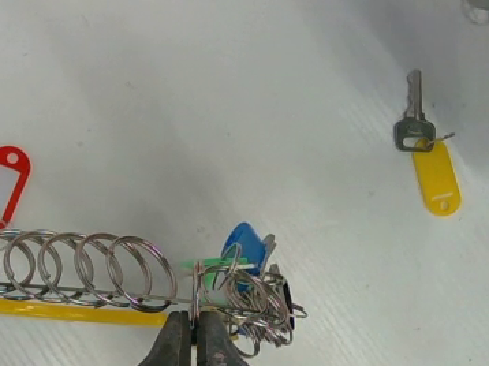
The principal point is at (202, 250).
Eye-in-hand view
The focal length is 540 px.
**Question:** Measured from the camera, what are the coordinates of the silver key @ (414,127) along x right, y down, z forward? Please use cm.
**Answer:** 12.7, -7.4, 31.8

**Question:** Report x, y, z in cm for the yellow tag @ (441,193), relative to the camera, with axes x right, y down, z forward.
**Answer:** 14.3, -3.4, 31.8

